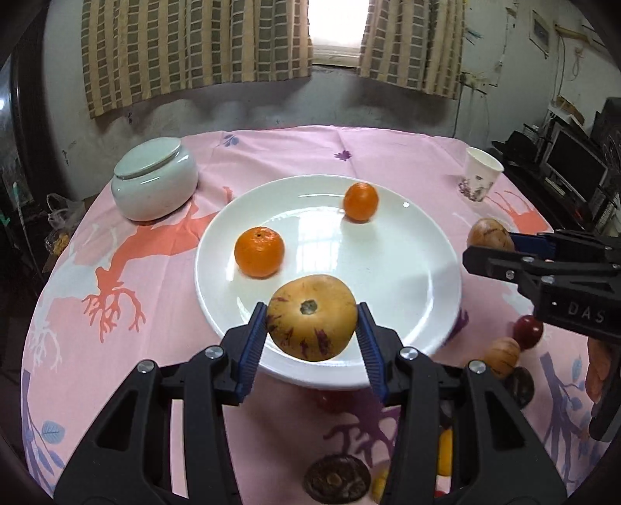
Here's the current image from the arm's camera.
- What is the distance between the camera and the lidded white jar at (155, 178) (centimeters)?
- 24.5 centimeters.
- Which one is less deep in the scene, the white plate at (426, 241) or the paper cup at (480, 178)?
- The white plate.
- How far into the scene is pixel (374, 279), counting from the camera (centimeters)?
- 22.7 centimeters.
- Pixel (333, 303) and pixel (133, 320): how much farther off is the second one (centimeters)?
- 7.0 centimeters.
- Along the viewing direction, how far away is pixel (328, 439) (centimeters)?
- 13.0 centimeters.
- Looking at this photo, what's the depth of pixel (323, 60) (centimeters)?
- 70.0 centimeters.
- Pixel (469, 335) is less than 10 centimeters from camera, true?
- No.
